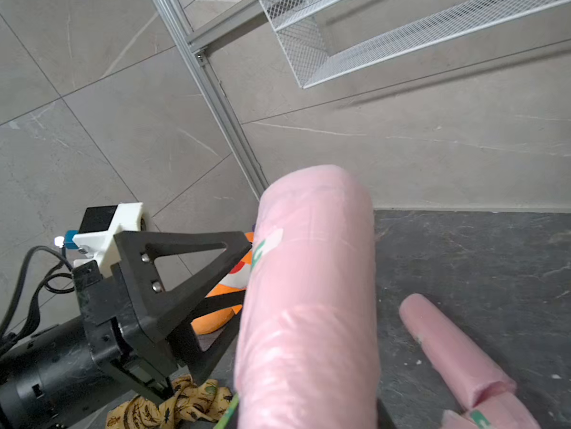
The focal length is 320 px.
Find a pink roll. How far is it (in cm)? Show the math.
Position in the image: (473, 374)
Edges: (436, 369), (468, 336)
Span in pixels = √((468 - 436)² + (369 - 336)²) = 46 px
Physical span ≈ 4.8 cm
Depth = focal length × physical span / span in pixels = 320 × 4.8 / 46 = 33.4 cm
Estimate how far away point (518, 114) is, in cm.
46.7
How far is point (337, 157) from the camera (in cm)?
70.3
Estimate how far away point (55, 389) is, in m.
0.174
